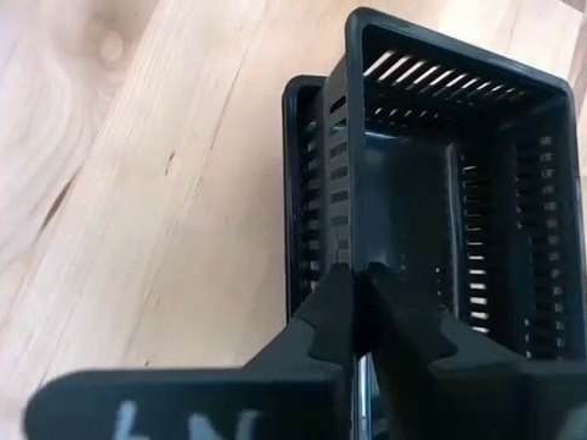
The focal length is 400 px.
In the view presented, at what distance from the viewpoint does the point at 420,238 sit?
0.565ft

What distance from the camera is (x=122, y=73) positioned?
198 millimetres

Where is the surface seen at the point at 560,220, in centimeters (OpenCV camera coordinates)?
(10.8, 0.0, 15.1)

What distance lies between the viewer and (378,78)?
14.5 centimetres

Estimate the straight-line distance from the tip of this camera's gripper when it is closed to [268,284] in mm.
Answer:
93

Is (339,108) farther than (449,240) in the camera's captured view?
No

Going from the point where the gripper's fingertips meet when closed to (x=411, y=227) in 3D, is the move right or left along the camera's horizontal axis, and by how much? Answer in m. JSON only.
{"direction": "right", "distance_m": 0.035}

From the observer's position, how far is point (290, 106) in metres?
0.146

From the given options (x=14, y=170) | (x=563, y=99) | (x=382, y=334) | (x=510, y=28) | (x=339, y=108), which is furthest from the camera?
(x=510, y=28)

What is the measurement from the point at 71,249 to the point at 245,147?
0.093 m

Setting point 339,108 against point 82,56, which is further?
point 82,56

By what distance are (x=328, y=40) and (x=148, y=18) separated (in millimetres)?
94

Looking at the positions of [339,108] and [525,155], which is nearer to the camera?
[339,108]

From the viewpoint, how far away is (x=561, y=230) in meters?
0.150

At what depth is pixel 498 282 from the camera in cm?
16.8

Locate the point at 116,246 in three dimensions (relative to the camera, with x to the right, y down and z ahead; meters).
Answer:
(-0.081, 0.012, 0.186)

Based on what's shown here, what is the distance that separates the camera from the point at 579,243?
144mm

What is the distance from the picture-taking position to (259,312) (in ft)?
0.630

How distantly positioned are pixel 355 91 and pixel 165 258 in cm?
12.2

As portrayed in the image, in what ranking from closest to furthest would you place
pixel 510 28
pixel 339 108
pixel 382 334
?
pixel 382 334
pixel 339 108
pixel 510 28

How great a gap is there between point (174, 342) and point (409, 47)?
0.157 metres

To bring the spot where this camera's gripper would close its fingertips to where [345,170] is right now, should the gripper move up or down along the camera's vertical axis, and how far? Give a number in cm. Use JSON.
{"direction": "up", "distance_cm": 3.3}

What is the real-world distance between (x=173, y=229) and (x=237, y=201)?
0.034 meters

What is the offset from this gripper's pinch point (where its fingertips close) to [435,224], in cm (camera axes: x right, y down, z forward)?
(4.8, -1.7, 6.8)

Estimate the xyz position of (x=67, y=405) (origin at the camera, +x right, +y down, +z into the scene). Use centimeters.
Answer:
(-1.9, 1.6, 3.4)

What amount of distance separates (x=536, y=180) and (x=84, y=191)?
7.93 inches

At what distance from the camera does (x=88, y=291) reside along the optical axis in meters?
0.181
